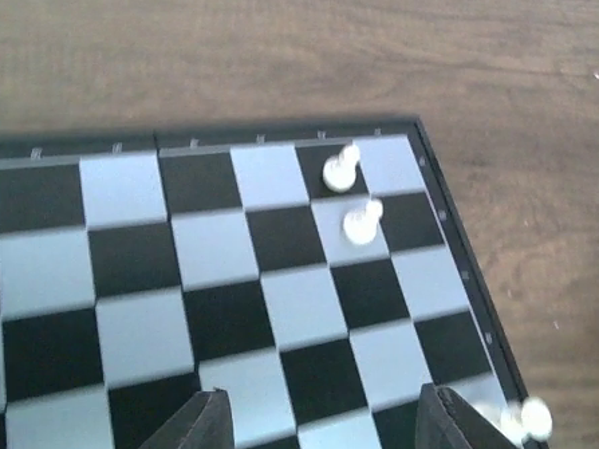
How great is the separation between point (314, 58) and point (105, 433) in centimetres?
22.4

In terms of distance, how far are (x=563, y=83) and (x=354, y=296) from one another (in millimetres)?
247

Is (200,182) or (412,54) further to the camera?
(412,54)

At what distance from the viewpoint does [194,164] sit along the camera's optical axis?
238 mm

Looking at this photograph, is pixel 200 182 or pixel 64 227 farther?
pixel 200 182

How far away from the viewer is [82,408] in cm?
18.5

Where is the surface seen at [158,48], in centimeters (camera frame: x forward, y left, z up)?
(28.1, 7.4, 9.3)

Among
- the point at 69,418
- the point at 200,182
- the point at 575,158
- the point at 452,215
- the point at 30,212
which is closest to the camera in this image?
the point at 69,418

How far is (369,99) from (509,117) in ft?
0.322

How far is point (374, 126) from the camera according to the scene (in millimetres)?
276

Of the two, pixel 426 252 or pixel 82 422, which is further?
pixel 426 252

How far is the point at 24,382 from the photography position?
184 millimetres

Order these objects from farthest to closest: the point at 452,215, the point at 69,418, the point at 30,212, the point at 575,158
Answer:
the point at 575,158
the point at 452,215
the point at 30,212
the point at 69,418

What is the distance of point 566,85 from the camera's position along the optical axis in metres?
0.362

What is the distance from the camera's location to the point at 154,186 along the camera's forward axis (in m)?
0.229

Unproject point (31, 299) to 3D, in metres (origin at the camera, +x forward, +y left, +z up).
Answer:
(0.196, 0.098, -0.028)

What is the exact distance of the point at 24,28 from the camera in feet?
0.869

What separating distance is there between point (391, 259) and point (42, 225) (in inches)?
5.85

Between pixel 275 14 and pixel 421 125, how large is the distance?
112 millimetres

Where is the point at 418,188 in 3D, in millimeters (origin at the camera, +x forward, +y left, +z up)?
(266, -61, 18)

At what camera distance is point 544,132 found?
1.099 ft

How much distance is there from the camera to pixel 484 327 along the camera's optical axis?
0.793ft

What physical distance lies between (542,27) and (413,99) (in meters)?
0.150
